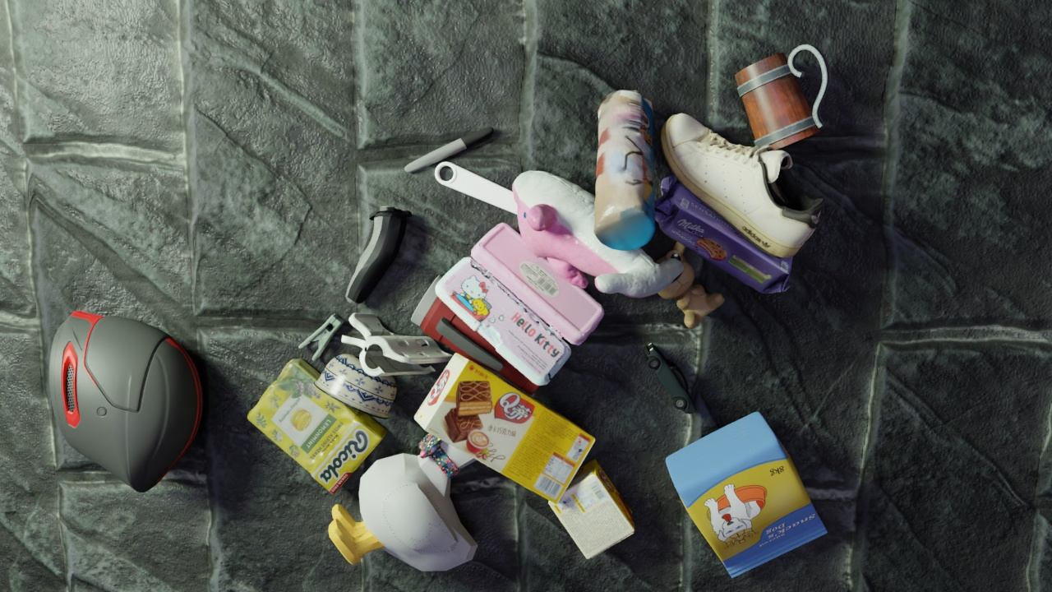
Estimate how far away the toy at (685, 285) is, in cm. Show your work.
Edge pixels: (662, 257), (710, 313)
Physical size across the view ≈ 10.0 cm
Size in the image = √((710 - 662)² + (313 - 257)²) = 74 px
Focal length ≈ 750 px
Distance = focal length · physical size / size in the image = 750 · 10.0 / 74 = 101.4 cm
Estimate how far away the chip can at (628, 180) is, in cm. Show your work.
Edge pixels: (624, 90), (624, 250)
Physical size across the view ≈ 20.0 cm
Size in the image = 250 - 90 = 160 px
Distance = focal length · physical size / size in the image = 750 · 20.0 / 160 = 93.8 cm
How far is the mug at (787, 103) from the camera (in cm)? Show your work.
Edge pixels: (740, 96), (827, 67)
Physical size across the view ≈ 11.8 cm
Size in the image = √((827 - 740)² + (96 - 67)²) = 92 px
Distance = focal length · physical size / size in the image = 750 · 11.8 / 92 = 96.2 cm
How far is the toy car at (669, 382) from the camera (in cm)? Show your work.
Edge pixels: (648, 343), (692, 413)
Physical size across the view ≈ 11.6 cm
Size in the image = √((692 - 648)² + (413 - 343)²) = 83 px
Distance = focal length · physical size / size in the image = 750 · 11.6 / 83 = 104.8 cm
